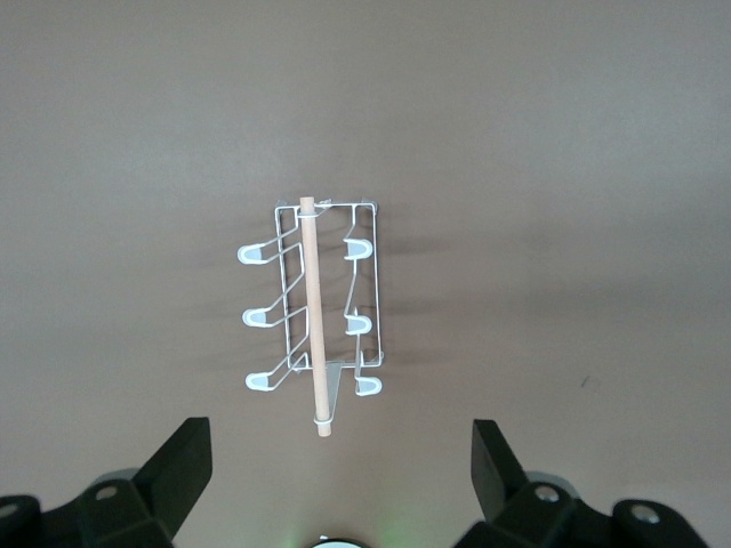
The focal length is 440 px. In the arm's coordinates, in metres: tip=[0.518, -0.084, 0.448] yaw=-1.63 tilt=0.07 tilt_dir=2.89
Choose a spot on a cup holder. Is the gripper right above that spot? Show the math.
Cup holder: pixel (355, 324)
Where the gripper would land: (366, 272)
Error right in the image ≈ -0.008 m
Error up in the image ≈ -0.032 m
Image right, in the arm's axes = (cos(yaw), sin(yaw)) = (cos(-1.63), sin(-1.63)) = (-0.059, -0.998)
Image up, in the arm's axes = (-sin(yaw), cos(yaw)) = (0.998, -0.059)
Move = error right * image right + error up * image up = -0.008 * (-0.059, -0.998) + (-0.032) * (0.998, -0.059) = (-0.031, 0.010) m
Goal = tip + move = (0.518, -0.084) + (-0.031, 0.010) = (0.487, -0.074) m
Length of the move = sqrt((-0.031)^2 + 0.010^2) = 0.033 m
Lined up (within 0.02 m)? 0.033 >= 0.02, so no
